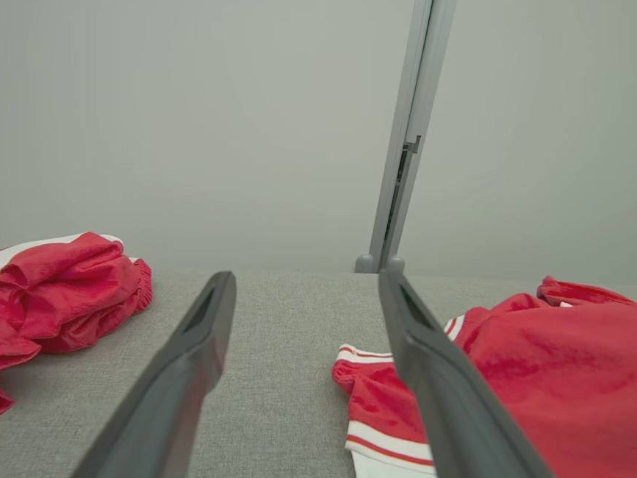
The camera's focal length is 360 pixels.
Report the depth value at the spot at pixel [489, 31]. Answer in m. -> 0.649 m
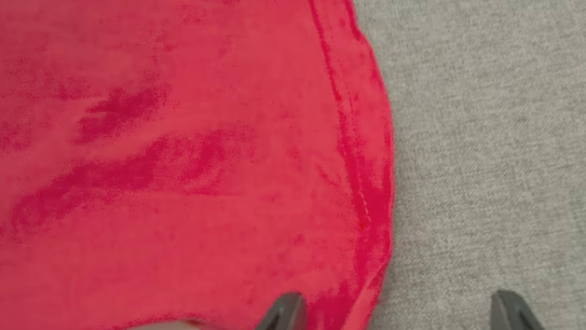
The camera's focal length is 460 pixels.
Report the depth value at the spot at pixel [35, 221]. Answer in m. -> 0.131 m
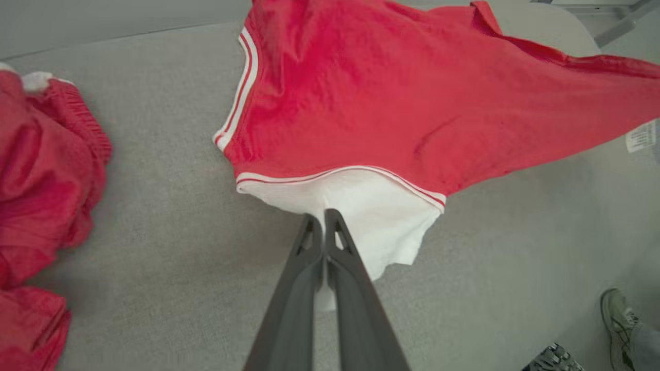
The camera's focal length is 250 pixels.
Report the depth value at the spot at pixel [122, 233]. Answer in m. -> 0.196 m
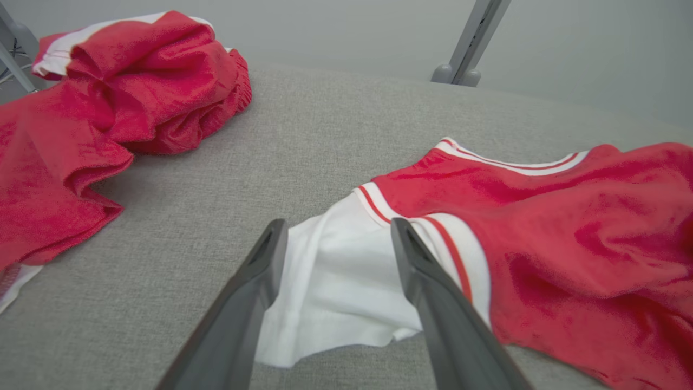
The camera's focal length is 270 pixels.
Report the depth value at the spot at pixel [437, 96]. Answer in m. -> 0.300 m
